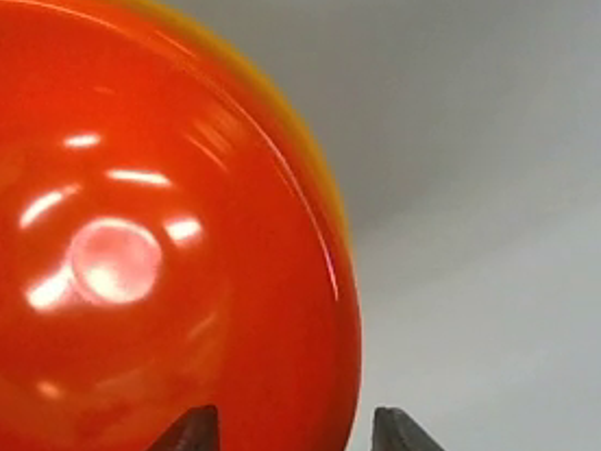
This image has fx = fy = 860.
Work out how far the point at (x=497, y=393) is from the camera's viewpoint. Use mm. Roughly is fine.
~230 millimeters
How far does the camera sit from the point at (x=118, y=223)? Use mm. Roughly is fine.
~188 millimeters
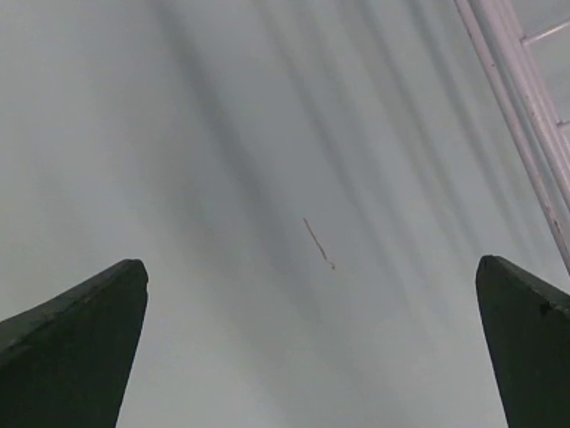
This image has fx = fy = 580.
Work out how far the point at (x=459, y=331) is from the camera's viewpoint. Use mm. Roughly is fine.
~215 millimeters
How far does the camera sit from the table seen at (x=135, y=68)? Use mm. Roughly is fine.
~237 millimeters
